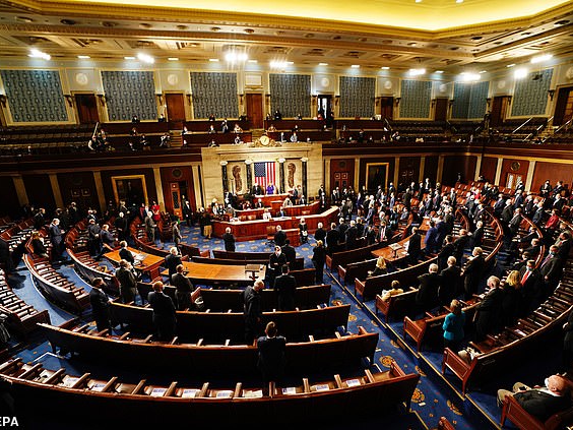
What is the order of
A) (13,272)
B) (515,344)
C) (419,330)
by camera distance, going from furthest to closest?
(13,272) → (419,330) → (515,344)

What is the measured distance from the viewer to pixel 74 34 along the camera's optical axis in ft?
41.1

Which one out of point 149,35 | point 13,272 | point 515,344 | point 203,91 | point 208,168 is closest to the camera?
point 515,344

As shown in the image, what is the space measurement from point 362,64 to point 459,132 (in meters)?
9.46

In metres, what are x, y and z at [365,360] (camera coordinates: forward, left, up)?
(5.21, -1.44, -2.64)

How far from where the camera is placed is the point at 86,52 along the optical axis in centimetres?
1592

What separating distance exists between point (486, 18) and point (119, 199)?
65.9 feet

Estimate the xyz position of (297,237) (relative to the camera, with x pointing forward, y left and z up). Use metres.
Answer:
(12.11, -0.47, -0.93)

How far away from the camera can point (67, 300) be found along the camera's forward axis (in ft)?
22.6

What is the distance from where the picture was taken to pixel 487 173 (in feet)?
58.1

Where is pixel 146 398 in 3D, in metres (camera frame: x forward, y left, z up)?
(3.48, 1.63, -2.15)

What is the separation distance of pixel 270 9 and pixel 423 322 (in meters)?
13.2

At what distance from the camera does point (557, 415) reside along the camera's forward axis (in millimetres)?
3037

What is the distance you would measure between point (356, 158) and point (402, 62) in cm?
738

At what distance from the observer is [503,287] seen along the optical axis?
504 centimetres

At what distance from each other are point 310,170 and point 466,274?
39.8ft

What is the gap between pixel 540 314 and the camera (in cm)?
546

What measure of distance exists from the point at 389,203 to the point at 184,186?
1108 cm

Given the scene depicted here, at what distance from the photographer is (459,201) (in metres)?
14.5

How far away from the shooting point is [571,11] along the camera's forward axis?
1067cm

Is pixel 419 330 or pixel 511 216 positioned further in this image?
pixel 511 216

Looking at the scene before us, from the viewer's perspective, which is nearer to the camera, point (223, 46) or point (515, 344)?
point (515, 344)

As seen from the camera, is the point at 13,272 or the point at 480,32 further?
the point at 480,32
